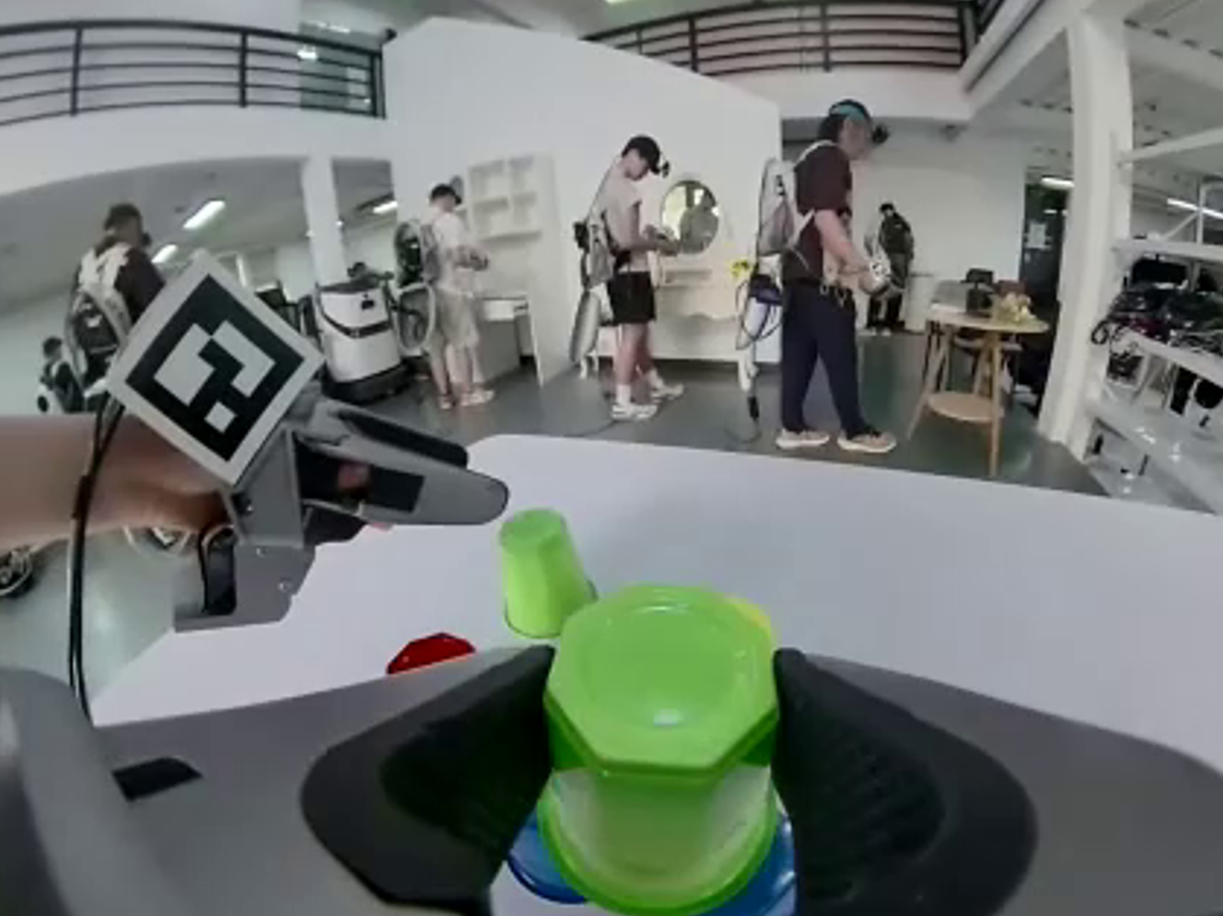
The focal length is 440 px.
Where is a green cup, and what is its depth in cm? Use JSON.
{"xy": [547, 587], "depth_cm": 29.0}
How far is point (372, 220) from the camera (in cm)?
586.2
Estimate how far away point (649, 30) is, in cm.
394.7
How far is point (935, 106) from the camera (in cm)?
342.2
